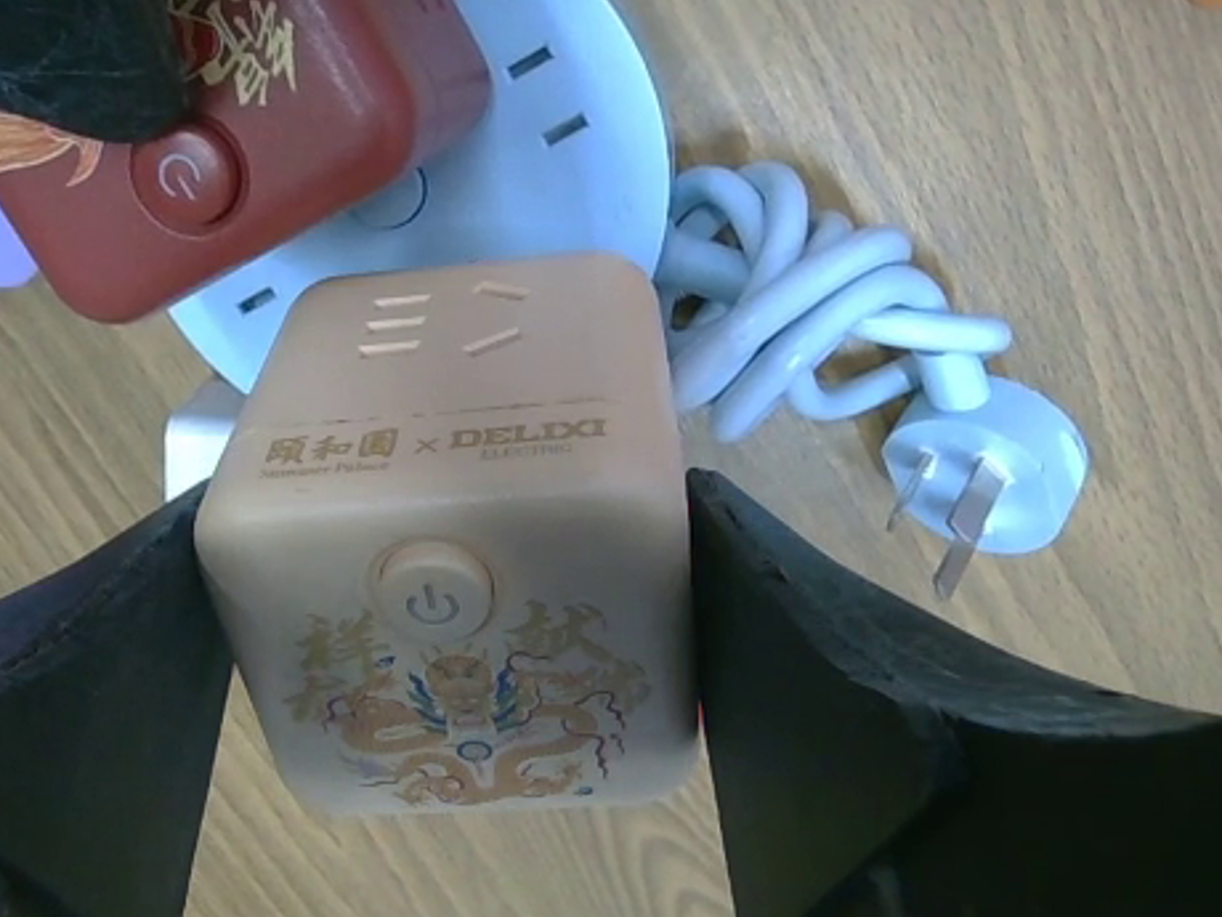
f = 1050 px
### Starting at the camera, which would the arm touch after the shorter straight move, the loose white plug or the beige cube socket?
the beige cube socket

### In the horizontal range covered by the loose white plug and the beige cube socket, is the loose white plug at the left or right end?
right

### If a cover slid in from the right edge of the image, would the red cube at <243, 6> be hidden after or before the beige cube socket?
after

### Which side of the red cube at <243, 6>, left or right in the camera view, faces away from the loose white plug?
left

